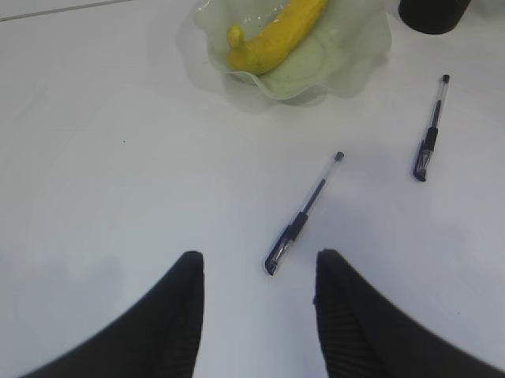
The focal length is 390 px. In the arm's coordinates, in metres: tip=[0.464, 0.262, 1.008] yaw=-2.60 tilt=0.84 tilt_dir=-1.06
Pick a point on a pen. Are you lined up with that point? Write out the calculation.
Pen: at (293, 228)
Where the gripper would land if it went straight down: (247, 339)
Error right in the picture ≈ 0.043 m
Error up in the picture ≈ 0.097 m
Picture right, in the arm's axes = (cos(yaw), sin(yaw)) = (cos(-2.60), sin(-2.60)) = (-0.857, -0.516)
Picture up, in the arm's axes = (-sin(yaw), cos(yaw)) = (0.516, -0.857)
Move = error right × picture right + error up × picture up = 0.043 × (-0.857, -0.516) + 0.097 × (0.516, -0.857) = (0.013, -0.105) m
Target = tip + move = (0.464, 0.262) + (0.013, -0.105) = (0.477, 0.157) m
Length of the move = √(0.013² + (-0.105)²) = 0.106 m
Lined up (within 0.02 m)? 0.106 ≥ 0.02, so no
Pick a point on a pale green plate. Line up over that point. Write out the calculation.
Pale green plate: at (335, 57)
Where the gripper would land if it went straight down: (247, 339)
Error right in the picture ≈ 0.103 m
Error up in the picture ≈ 0.319 m
Picture right, in the arm's axes = (cos(yaw), sin(yaw)) = (cos(-2.60), sin(-2.60)) = (-0.857, -0.516)
Picture up, in the arm's axes = (-sin(yaw), cos(yaw)) = (0.516, -0.857)
Move = error right × picture right + error up × picture up = 0.103 × (-0.857, -0.516) + 0.319 × (0.516, -0.857) = (0.076, -0.327) m
Target = tip + move = (0.464, 0.262) + (0.076, -0.327) = (0.540, -0.065) m
Length of the move = √(0.076² + (-0.327)²) = 0.336 m
Already lined up (within 0.02 m)? 0.336 ≥ 0.02, so no
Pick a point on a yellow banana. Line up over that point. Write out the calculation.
Yellow banana: at (258, 55)
Where the gripper would land if it went straight down: (247, 339)
Error right in the picture ≈ 0.007 m
Error up in the picture ≈ 0.279 m
Picture right, in the arm's axes = (cos(yaw), sin(yaw)) = (cos(-2.60), sin(-2.60)) = (-0.857, -0.516)
Picture up, in the arm's axes = (-sin(yaw), cos(yaw)) = (0.516, -0.857)
Move = error right × picture right + error up × picture up = 0.007 × (-0.857, -0.516) + 0.279 × (0.516, -0.857) = (0.138, -0.243) m
Target = tip + move = (0.464, 0.262) + (0.138, -0.243) = (0.602, 0.019) m
Length of the move = √(0.138² + (-0.243)²) = 0.279 m
Already lined up (within 0.02 m)? 0.279 ≥ 0.02, so no
